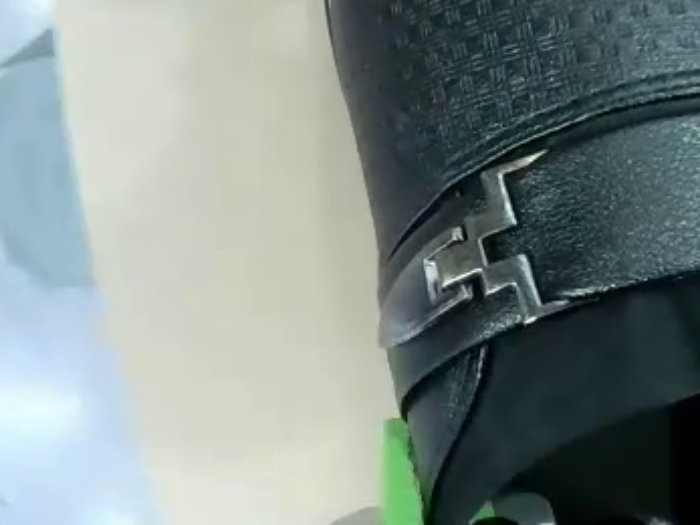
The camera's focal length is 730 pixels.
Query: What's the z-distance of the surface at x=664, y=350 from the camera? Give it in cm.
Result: Its depth is about 9.4 cm.
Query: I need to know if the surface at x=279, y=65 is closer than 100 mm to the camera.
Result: nope
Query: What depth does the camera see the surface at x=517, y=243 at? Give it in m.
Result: 0.103 m, roughly.
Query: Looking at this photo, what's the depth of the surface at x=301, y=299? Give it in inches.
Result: Roughly 9.3 in.
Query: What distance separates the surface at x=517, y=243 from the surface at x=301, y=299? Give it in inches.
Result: Around 5.5 in, point to point.
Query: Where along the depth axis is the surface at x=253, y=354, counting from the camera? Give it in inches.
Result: Roughly 9.6 in from the viewpoint.
